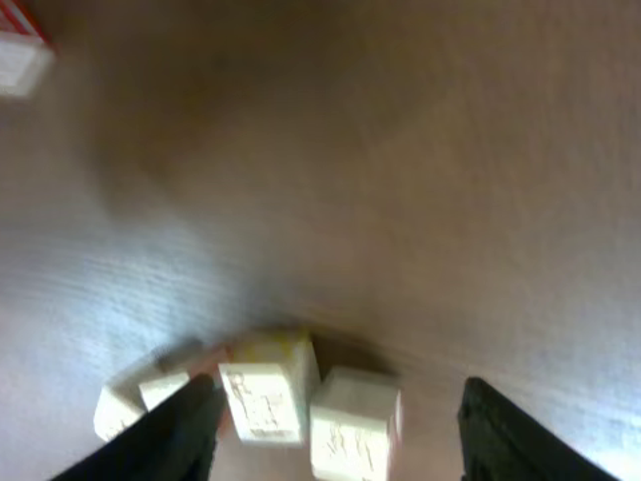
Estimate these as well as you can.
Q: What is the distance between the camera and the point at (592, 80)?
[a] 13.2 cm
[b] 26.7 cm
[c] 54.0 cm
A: a
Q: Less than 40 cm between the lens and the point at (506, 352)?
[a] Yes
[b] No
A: a
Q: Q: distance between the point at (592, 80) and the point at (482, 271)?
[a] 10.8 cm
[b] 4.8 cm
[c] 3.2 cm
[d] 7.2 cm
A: d
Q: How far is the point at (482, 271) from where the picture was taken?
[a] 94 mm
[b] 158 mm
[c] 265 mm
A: b
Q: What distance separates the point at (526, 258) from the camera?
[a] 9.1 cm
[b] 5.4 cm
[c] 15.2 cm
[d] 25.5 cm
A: c
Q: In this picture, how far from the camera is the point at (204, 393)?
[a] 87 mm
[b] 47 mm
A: a
